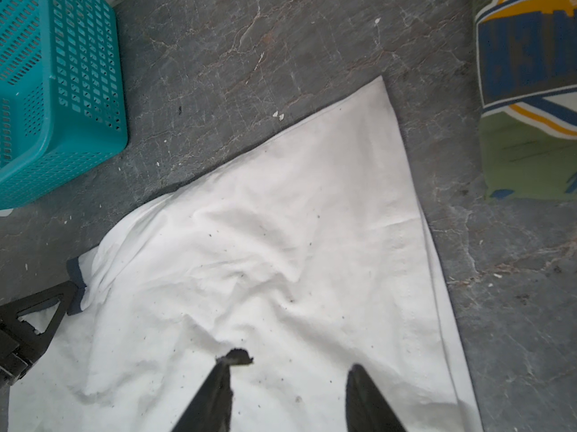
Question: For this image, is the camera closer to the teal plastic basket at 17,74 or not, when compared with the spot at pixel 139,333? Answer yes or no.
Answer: No.

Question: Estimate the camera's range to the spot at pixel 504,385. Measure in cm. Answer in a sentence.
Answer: The depth is 19.5 centimeters.

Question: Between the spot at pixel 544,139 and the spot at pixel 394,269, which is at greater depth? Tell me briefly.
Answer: Farther: the spot at pixel 394,269

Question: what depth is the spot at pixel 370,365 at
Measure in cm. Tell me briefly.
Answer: Maybe 23.2 centimeters.

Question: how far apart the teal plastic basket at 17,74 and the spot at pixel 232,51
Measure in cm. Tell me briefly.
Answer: Around 42.5 centimeters.

